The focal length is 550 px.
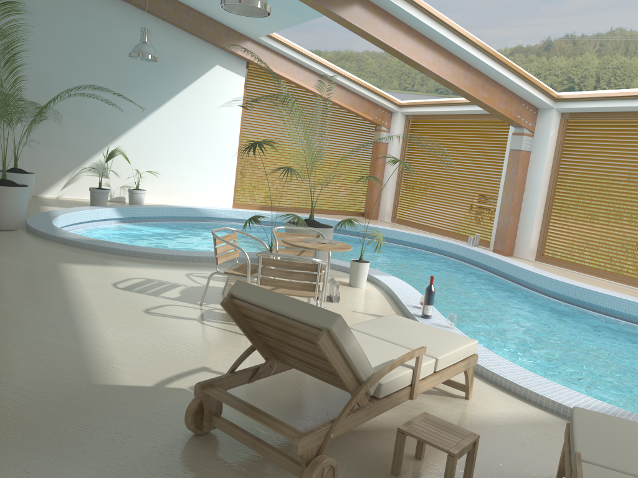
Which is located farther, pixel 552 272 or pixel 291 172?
pixel 552 272

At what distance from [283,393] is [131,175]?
10.3 metres

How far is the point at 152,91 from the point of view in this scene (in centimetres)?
1260

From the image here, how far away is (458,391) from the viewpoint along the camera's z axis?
4009 mm

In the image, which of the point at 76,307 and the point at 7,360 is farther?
the point at 76,307

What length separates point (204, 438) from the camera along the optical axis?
294 centimetres

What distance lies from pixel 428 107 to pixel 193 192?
630 centimetres

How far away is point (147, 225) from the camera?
11.5 m

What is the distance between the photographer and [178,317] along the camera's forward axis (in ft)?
16.1

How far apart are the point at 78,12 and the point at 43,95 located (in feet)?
6.22

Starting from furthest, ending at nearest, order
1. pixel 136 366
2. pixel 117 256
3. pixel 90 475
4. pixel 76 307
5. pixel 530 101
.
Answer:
pixel 530 101, pixel 117 256, pixel 76 307, pixel 136 366, pixel 90 475

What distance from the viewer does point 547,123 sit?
35.9 feet

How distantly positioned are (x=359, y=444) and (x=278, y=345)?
0.73 metres

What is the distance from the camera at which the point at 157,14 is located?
1209cm

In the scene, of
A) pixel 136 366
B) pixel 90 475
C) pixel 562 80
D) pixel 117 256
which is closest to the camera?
pixel 90 475

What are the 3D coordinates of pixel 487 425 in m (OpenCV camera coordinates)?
(1.07, 1.19, 3.51)

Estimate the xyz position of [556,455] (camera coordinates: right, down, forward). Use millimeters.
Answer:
(1385, 1264, 3227)

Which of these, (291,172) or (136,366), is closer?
(136,366)

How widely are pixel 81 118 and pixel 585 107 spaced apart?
10.3 m

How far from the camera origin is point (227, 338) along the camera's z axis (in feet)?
14.8

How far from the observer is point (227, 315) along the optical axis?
5.13 metres

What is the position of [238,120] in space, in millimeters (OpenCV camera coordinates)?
(-1999, -2940, 13687)

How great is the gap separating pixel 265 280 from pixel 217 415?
1.85m
